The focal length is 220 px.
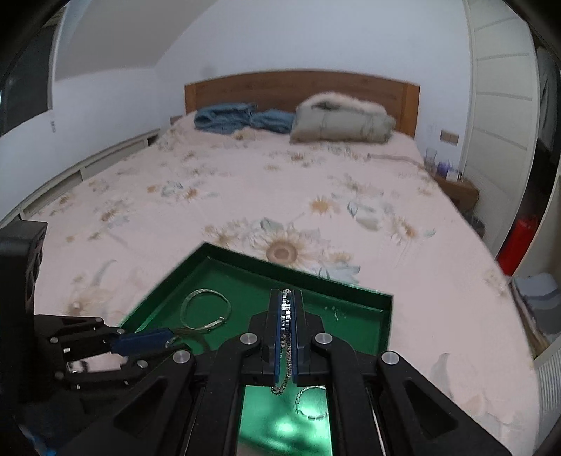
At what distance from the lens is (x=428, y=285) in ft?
0.960

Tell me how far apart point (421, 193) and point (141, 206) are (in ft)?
2.880

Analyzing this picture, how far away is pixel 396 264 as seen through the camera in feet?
1.111

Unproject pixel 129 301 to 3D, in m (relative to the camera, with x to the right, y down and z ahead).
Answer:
(-0.240, 0.095, 0.260)

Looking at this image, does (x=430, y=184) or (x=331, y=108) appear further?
(x=331, y=108)

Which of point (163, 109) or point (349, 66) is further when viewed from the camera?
point (163, 109)

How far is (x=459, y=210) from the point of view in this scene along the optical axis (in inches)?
42.65

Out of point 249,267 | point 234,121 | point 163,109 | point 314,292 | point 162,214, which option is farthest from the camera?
point 163,109

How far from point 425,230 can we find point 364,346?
34.0cm

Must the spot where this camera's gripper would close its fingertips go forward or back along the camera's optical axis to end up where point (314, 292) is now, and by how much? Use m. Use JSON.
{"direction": "forward", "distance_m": 0.163}

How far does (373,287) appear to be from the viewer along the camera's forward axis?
0.297 metres

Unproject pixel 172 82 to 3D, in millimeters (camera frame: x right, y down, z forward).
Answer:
(-1050, -1461, 1413)

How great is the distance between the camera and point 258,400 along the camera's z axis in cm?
17.5

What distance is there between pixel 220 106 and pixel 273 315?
4.911ft

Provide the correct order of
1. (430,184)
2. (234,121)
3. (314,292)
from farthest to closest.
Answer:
(234,121) → (430,184) → (314,292)

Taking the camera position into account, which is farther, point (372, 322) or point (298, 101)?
point (298, 101)

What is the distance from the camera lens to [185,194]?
0.565 meters

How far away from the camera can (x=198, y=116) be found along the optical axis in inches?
46.42

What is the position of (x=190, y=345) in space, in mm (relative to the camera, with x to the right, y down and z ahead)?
(-115, 128, 221)

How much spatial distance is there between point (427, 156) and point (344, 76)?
2.606 feet

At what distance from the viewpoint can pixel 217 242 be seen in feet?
1.250

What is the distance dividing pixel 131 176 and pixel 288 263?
2.944 ft

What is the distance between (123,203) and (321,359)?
73.1 cm

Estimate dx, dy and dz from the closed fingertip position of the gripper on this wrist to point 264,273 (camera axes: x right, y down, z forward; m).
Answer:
(-0.032, 0.013, 0.185)

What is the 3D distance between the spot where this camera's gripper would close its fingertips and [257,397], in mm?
138

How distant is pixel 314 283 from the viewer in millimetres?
285

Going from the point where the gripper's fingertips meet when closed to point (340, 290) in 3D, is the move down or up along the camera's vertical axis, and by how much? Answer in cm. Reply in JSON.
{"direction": "down", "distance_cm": 3.1}
